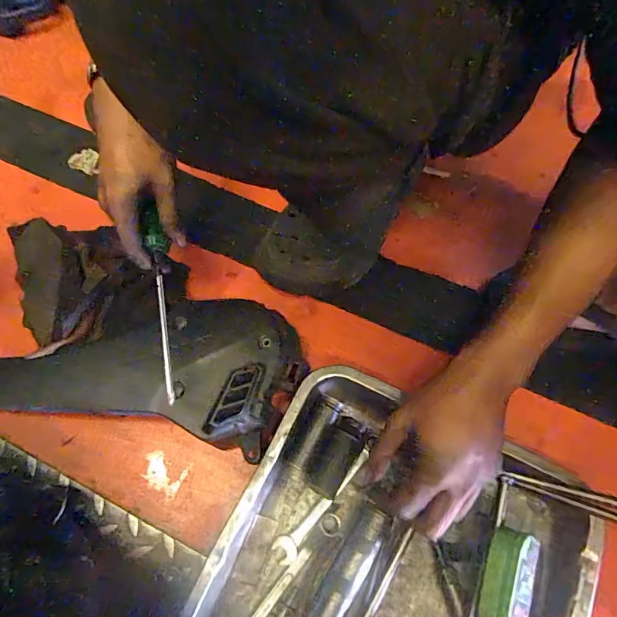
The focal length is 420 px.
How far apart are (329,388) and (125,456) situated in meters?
0.23

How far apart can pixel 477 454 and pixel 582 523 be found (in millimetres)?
159

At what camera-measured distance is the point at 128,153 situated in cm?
36.3

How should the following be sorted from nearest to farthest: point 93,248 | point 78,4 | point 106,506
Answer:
point 106,506 → point 93,248 → point 78,4

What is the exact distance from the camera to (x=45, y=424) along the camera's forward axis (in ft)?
1.40

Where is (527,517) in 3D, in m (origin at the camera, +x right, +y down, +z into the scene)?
(0.211, 0.205, 0.415)

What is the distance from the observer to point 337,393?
1.404 feet

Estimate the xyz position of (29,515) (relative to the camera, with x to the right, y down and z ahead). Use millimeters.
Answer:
(-273, 202, 382)

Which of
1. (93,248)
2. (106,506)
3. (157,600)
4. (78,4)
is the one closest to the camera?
(157,600)

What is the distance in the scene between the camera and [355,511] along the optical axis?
402 millimetres

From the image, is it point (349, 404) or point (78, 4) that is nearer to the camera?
point (349, 404)

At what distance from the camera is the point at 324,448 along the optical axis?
40.9 cm

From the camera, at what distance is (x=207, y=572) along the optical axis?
1.128 ft

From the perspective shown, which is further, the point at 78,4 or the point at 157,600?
the point at 78,4

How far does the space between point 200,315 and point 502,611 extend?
37.3 cm

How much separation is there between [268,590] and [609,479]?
427 mm

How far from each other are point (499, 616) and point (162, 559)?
0.959ft

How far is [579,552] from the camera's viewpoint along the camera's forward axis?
0.37 m

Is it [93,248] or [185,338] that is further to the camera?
[93,248]

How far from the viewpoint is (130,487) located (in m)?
0.41

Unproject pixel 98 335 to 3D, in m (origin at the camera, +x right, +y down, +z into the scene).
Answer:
(-0.238, 0.031, 0.459)

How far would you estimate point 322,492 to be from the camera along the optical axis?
390mm

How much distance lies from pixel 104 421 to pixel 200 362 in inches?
5.00
